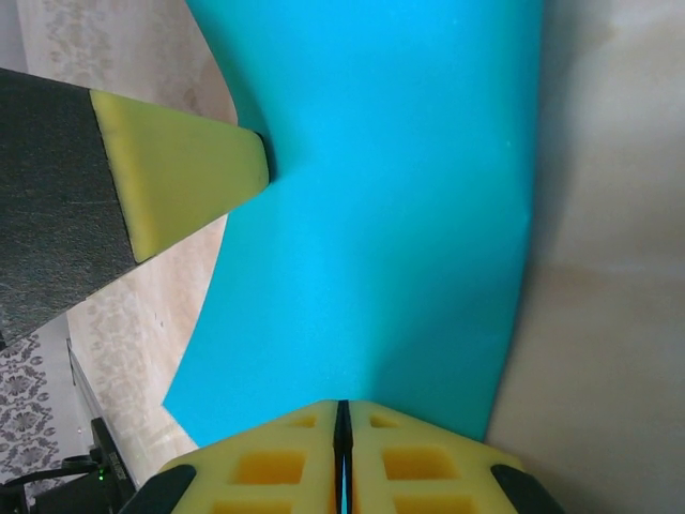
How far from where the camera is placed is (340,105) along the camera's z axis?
0.081 meters

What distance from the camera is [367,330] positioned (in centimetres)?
8.7

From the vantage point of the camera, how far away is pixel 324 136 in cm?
8.7

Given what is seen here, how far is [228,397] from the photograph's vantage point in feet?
0.475

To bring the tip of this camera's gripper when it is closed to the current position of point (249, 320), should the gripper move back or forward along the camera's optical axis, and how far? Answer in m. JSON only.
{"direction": "forward", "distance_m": 0.029}

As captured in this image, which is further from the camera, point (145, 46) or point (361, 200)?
point (145, 46)

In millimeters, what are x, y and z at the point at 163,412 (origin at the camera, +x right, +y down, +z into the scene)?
(-106, 89, 246)

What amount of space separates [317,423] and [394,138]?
0.174 ft

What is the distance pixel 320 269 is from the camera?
95mm

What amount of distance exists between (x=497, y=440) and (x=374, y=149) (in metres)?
0.055

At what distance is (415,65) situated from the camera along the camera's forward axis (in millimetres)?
66

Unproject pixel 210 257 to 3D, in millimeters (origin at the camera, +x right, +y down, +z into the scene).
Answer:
(-49, -2, 155)

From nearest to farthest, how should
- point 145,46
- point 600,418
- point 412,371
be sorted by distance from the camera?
point 600,418, point 412,371, point 145,46

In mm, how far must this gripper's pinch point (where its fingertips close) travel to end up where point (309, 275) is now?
33

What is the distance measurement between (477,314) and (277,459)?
0.041 m

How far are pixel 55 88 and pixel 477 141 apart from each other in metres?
0.078

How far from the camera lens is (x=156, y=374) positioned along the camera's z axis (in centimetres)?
24.4

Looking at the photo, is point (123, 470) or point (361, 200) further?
point (123, 470)

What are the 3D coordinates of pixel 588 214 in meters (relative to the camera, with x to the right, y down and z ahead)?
(0.032, -0.006, 0.055)

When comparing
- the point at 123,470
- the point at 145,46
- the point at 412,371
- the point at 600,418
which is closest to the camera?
the point at 600,418

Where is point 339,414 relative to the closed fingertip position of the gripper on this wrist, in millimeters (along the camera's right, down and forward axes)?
(-1, -5, -9)

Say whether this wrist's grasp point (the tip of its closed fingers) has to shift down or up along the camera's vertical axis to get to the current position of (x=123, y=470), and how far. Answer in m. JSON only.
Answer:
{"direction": "down", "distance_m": 0.160}

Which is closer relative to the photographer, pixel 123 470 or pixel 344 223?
pixel 344 223

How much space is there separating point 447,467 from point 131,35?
0.213 m

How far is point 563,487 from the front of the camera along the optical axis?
64mm

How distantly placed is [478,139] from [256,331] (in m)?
0.084

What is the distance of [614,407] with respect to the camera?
0.056 meters
